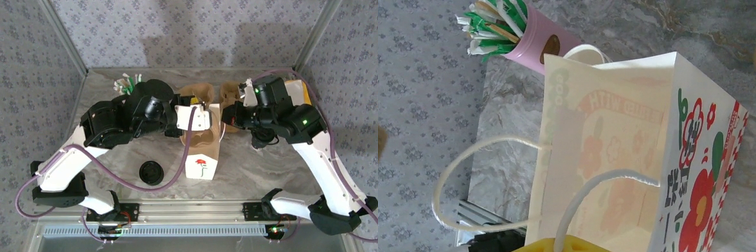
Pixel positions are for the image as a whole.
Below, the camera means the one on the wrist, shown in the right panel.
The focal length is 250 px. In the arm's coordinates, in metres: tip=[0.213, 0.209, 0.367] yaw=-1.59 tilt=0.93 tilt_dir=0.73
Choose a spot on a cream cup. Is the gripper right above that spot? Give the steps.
Cream cup: at (585, 52)
Going straight down, the gripper lands at: (723, 211)
Offset right in the picture ≈ -0.114 m
Offset up in the picture ≈ 0.223 m
Picture right, in the arm's axes = (cos(yaw), sin(yaw)) = (cos(-1.59), sin(-1.59)) = (-0.019, -1.000)
Picture up, in the arm's axes = (-sin(yaw), cos(yaw)) = (1.000, -0.019)
Move = offset right × picture right + offset up × picture up = -0.114 × (-0.019, -1.000) + 0.223 × (1.000, -0.019) = (0.225, 0.110) m
New position = tip + move = (0.213, 0.209) + (0.225, 0.110) = (0.438, 0.319) m
Distance to move = √(0.225² + 0.110²) = 0.250 m
Lined up (within 0.02 m)? 0.250 ≥ 0.02, so no
